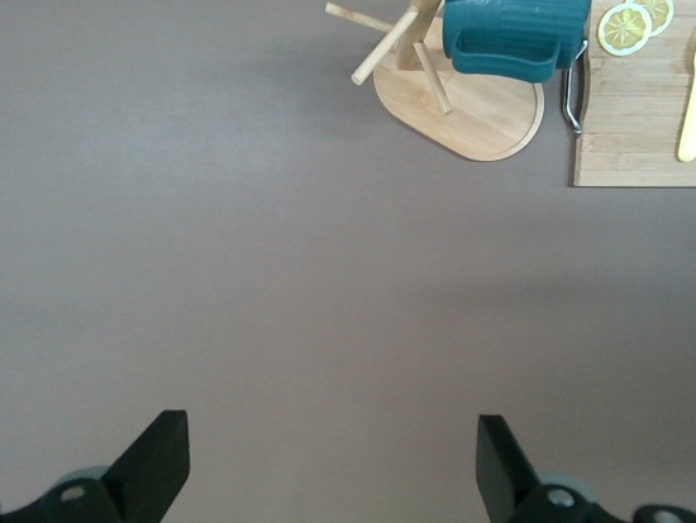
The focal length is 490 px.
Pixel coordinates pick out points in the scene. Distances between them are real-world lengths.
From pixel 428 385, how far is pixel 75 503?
0.60 metres

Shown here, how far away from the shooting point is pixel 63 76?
0.61m

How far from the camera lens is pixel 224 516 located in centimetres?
71.3

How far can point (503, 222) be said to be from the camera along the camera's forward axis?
0.63 metres

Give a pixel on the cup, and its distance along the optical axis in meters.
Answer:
[516, 5], 0.327 meters

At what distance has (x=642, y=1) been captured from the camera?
559 mm

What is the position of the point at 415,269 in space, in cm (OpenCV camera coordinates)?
(8.9, 1.0, 64.0)

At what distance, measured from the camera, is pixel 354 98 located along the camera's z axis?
604 mm

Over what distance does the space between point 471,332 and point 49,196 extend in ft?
1.89

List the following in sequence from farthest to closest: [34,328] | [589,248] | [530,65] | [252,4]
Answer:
[34,328], [589,248], [252,4], [530,65]

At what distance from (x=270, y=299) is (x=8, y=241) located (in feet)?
1.15

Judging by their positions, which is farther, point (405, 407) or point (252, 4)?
point (405, 407)

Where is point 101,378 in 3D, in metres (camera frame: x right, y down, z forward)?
(-0.336, 0.159, 0.680)

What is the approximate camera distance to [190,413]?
68.6cm

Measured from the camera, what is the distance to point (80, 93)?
2.012 ft

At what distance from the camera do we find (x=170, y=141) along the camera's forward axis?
2.035 feet

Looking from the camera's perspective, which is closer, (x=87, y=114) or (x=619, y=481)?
(x=87, y=114)

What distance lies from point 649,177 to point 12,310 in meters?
0.85
